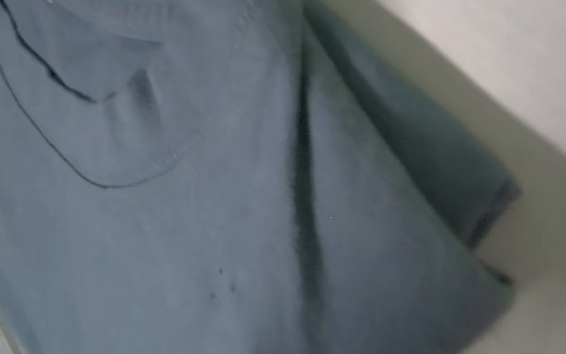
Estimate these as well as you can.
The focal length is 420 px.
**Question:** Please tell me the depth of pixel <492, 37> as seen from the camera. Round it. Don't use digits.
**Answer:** Seven centimetres

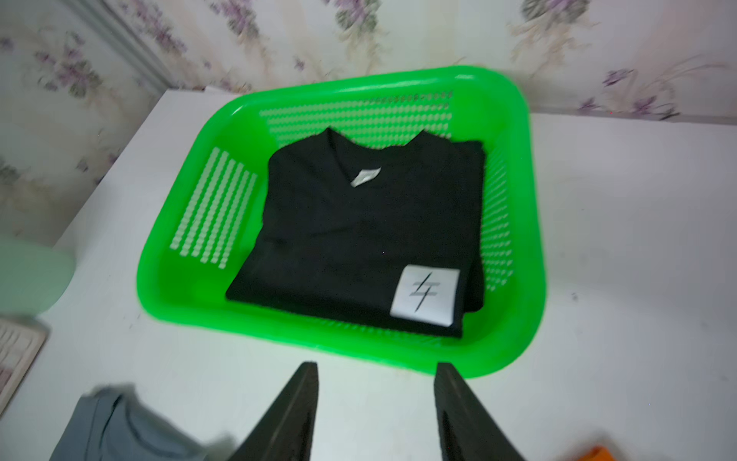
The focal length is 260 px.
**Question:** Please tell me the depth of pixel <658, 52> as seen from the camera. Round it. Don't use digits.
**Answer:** Twenty-seven centimetres

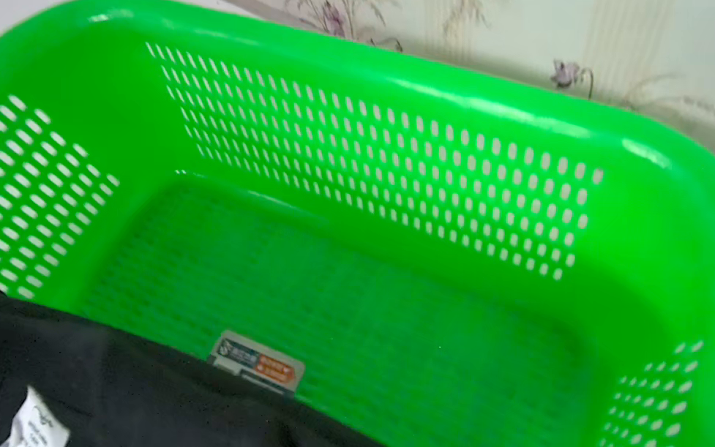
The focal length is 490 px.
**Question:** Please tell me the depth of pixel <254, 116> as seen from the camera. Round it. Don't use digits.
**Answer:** Twenty-eight centimetres

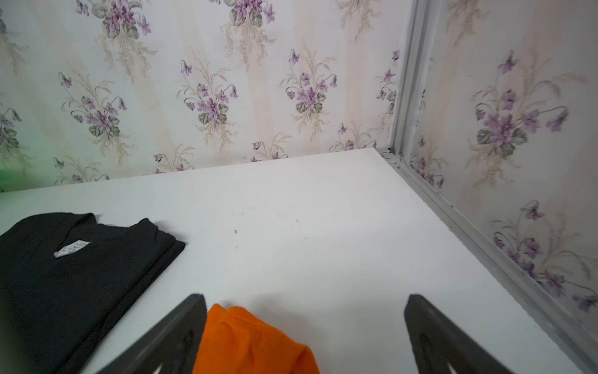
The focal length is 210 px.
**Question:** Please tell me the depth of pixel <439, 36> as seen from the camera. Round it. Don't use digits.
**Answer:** Forty centimetres

